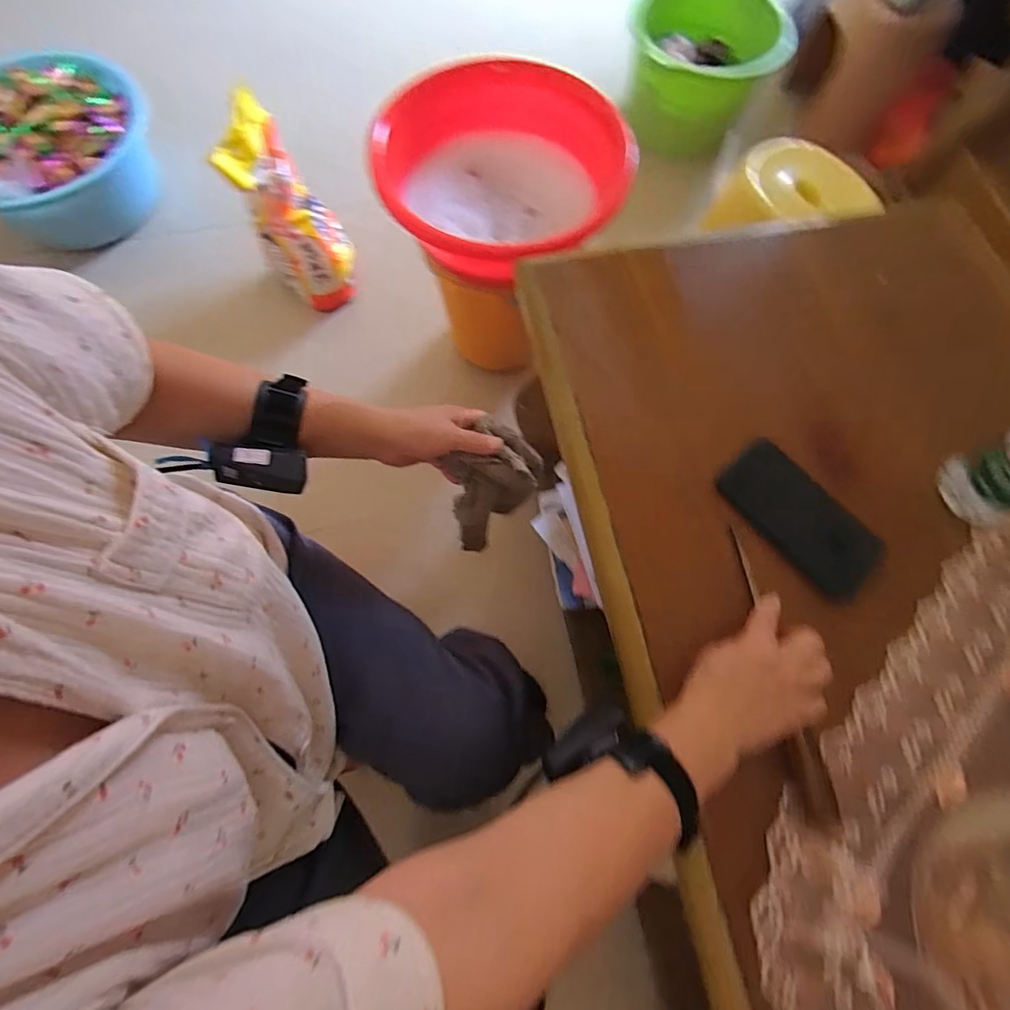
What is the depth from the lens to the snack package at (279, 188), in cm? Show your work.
Edge pixels: (230, 103), (354, 296)
Actual span across the view ~ 46.4 cm
Apparent span = sqrt((354 - 230)**2 + (296 - 103)**2) = 229 px
Focal length ~ 500 px
Distance from the camera = focal length * actual span / apparent span = 500 * 46.4 / 229 = 101.3 cm
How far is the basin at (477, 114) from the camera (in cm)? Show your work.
Edge pixels: (368, 170), (637, 170)
Actual span across the view ~ 40.0 cm
Apparent span = 637 - 368 = 269 px
Distance from the camera = focal length * actual span / apparent span = 500 * 40.0 / 269 = 74.3 cm
